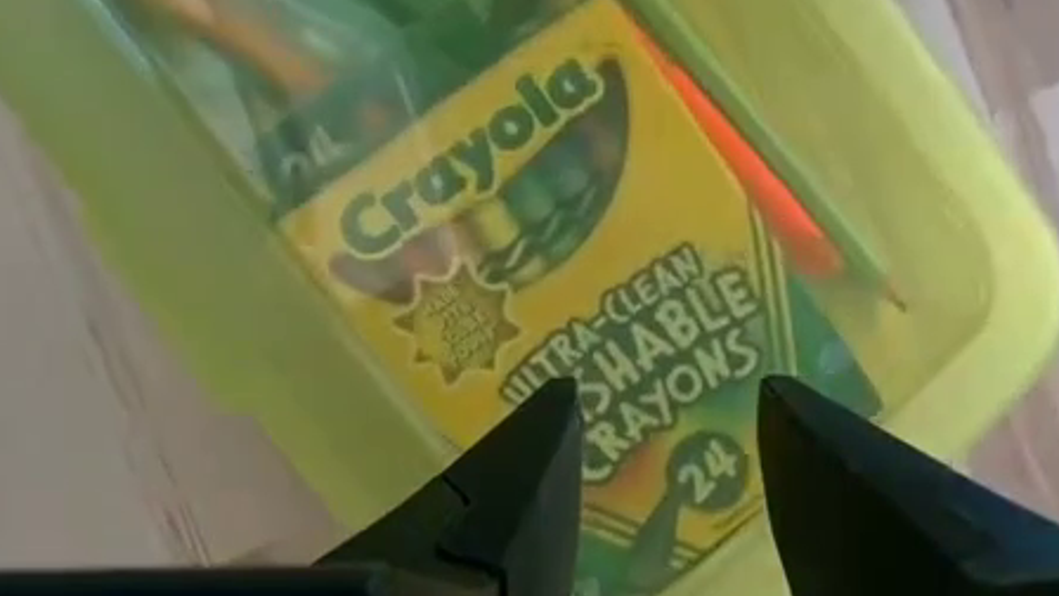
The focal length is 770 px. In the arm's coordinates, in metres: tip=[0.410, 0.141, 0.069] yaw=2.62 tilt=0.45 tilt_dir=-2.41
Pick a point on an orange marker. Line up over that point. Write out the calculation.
Orange marker: pixel (811, 263)
Spot straight below the gripper: (606, 378)
Offset right in the image ≈ 0.052 m
Offset up in the image ≈ 0.028 m
Image right, in the arm's axes = (cos(yaw), sin(yaw)) = (cos(2.62), sin(2.62)) = (-0.867, 0.498)
Image up, in the arm's axes = (-sin(yaw), cos(yaw)) = (-0.498, -0.867)
Move = offset right × image right + offset up × image up = 0.052 × (-0.867, 0.498) + 0.028 × (-0.498, -0.867) = (-0.059, 0.002) m
Target = tip + move = (0.410, 0.141) + (-0.059, 0.002) = (0.351, 0.143) m
Distance to move = √((-0.059)² + 0.002²) = 0.059 m
Lined up before the move (within 0.02 m)? 0.059 ≥ 0.02, so no
